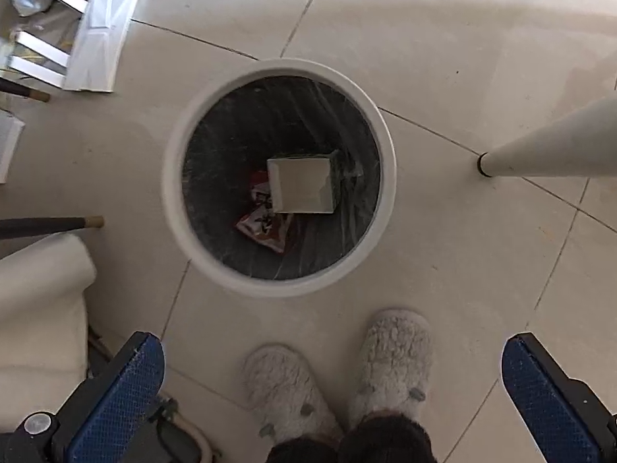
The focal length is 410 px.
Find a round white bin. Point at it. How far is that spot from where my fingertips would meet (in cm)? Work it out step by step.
Where the fingertips would meet: pixel (336, 330), depth ≈ 12.9 cm
Round white bin: pixel (285, 106), depth ≈ 51.9 cm
Ahead = object depth − fingertip depth = 51.9 − 12.9 = 39.0 cm
Right of the fingertips ≈ -6.3 cm
Down from the fingertips ≈ -18.3 cm
Straight-line distance = √(ahead² + right² + down²) = √(39.0² + (-6.3)² + (-18.3)²) = 43.5 cm
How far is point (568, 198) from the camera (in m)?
0.700
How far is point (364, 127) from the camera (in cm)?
42.9
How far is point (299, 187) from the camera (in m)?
0.565
